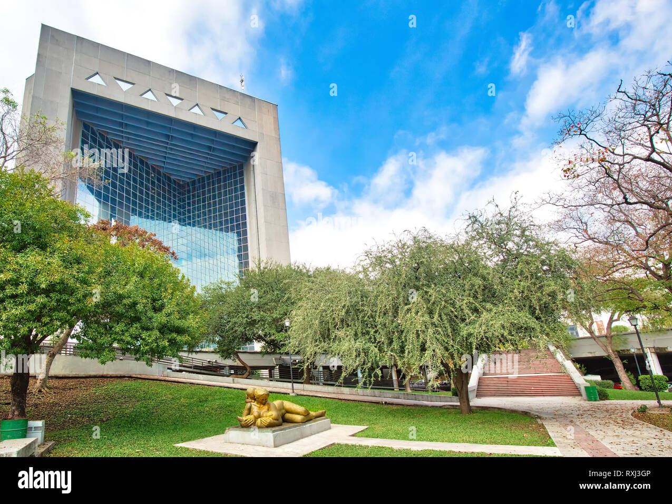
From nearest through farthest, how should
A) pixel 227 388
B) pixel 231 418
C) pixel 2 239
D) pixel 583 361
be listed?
pixel 2 239
pixel 231 418
pixel 227 388
pixel 583 361

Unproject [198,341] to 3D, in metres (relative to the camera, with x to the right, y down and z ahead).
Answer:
(-9.85, 6.43, 27.65)

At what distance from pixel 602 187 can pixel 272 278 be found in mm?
22834

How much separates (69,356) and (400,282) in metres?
20.1

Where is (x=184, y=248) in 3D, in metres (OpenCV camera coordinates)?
(-26.43, -0.59, 67.24)

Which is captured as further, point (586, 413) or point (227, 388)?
point (227, 388)

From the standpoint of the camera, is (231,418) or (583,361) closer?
(231,418)

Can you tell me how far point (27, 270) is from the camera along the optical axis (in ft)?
31.7

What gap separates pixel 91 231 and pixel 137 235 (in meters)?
23.9

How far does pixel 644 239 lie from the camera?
12332 mm

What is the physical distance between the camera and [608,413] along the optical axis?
53.5 ft

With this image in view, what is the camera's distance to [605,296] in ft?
49.1

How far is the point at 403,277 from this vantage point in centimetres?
1440

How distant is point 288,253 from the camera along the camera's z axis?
59.0 m

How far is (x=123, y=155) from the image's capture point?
6108 centimetres

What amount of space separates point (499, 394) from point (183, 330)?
2245 centimetres

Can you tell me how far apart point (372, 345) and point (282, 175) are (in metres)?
51.1

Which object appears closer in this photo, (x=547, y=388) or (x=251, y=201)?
(x=547, y=388)

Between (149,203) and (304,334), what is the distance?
194ft

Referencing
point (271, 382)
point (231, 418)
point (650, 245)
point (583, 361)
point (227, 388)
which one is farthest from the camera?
point (583, 361)

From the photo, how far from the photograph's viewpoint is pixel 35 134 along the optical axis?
18.5 meters

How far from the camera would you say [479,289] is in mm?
13980

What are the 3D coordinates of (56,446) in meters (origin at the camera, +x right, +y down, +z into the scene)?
(-7.51, 5.22, 10.35)
